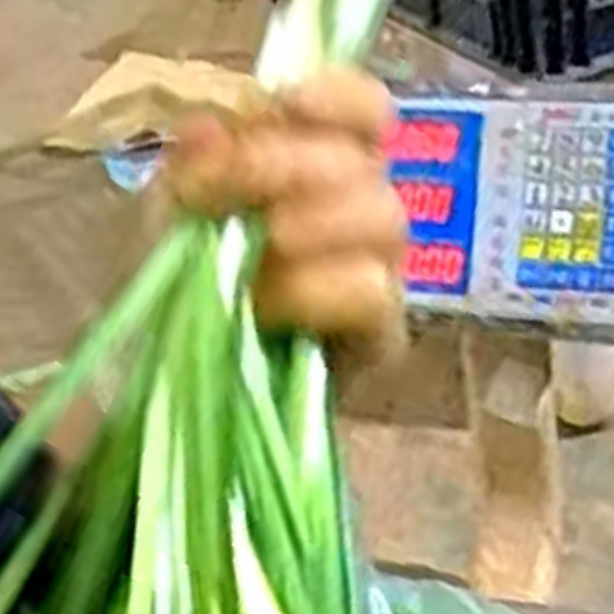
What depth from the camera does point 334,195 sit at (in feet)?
1.123

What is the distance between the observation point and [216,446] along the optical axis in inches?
12.50

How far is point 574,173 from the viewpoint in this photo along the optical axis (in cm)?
76.1

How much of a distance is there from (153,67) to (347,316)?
1.693m

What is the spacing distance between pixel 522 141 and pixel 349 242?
452mm

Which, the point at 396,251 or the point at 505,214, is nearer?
the point at 396,251

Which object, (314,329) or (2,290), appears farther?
(2,290)

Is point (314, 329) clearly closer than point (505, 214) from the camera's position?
Yes

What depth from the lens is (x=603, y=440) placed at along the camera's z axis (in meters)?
1.096

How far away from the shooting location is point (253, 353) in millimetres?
337

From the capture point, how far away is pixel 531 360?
33.80 inches

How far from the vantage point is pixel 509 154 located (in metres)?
0.778

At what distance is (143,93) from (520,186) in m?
1.254

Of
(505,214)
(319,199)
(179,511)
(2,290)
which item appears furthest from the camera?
(2,290)

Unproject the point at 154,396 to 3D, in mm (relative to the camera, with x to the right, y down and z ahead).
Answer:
(-36, 21, 323)

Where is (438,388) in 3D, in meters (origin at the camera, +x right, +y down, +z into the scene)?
(0.116, 0.072, 1.177)

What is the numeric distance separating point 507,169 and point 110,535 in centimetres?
50.2

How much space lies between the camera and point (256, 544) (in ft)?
1.024

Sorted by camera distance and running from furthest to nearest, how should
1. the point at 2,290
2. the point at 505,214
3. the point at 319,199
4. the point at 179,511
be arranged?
1. the point at 2,290
2. the point at 505,214
3. the point at 319,199
4. the point at 179,511

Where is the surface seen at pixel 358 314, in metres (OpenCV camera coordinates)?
(0.013, 0.002, 0.338)

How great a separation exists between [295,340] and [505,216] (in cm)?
44.3

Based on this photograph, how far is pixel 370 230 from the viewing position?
0.346 metres

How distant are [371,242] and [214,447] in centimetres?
6.9
